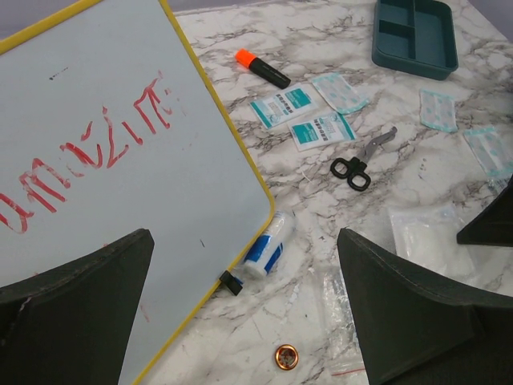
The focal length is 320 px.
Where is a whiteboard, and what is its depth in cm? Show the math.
Position in the image: (118, 142)
Edge pixels: (21, 32), (182, 326)
Apparent size = sqrt((182 - 21)^2 + (326 - 32)^2) = 335 px
Physical size ≈ 28.2 cm
Depth = focal length * physical size / apparent size = 320 * 28.2 / 335 = 26.9 cm
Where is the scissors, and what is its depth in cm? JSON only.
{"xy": [355, 168], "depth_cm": 46.7}
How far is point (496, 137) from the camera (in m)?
0.530
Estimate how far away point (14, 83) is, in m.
0.200
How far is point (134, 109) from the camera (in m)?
0.254
